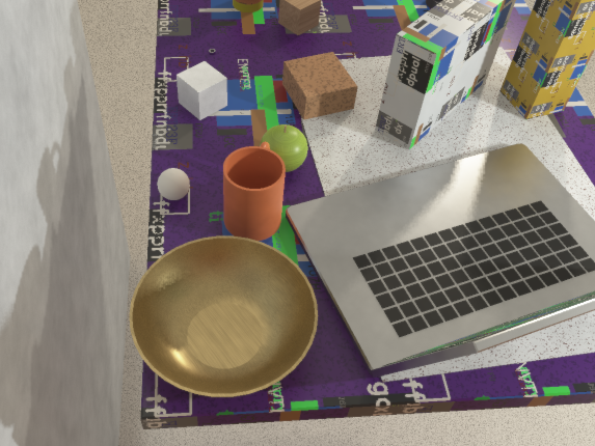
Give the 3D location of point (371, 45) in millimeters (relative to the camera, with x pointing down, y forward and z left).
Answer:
(-284, 1048, -117)

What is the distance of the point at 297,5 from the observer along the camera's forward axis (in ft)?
3.36

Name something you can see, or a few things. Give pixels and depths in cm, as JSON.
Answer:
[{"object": "bowl", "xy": [223, 316], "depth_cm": 70.1}, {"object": "laptop", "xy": [462, 258], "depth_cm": 76.6}, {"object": "box", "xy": [443, 59], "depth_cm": 80.6}]

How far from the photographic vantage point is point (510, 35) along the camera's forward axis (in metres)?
1.09

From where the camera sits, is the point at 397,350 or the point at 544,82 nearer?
the point at 397,350

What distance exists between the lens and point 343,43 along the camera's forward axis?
104.7 cm

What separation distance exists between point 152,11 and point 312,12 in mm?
1508

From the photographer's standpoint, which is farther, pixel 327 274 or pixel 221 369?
pixel 327 274

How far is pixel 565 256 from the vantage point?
779 millimetres

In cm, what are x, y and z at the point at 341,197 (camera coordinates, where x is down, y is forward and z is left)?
(-3.2, 81.5, -5.4)

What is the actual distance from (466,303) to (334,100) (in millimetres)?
348

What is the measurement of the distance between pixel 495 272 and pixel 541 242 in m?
0.08

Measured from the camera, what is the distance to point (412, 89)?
2.727 ft

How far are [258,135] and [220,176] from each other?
9.4 cm

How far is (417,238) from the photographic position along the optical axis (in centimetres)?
78.1

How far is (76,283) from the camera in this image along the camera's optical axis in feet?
3.27

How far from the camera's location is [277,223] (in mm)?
779

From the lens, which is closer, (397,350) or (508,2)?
(397,350)
